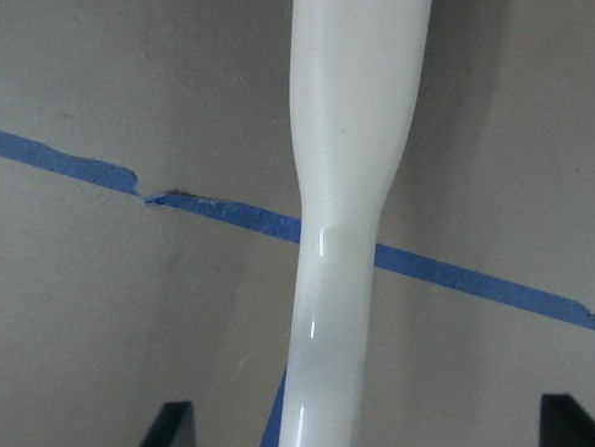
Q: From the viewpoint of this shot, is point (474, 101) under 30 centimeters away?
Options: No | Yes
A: Yes
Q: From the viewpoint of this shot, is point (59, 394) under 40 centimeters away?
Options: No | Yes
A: Yes
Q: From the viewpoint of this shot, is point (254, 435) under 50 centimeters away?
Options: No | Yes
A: Yes
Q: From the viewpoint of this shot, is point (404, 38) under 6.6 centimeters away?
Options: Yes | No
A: No
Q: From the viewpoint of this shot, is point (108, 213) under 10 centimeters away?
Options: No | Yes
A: No
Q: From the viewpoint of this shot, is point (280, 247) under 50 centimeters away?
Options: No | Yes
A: Yes
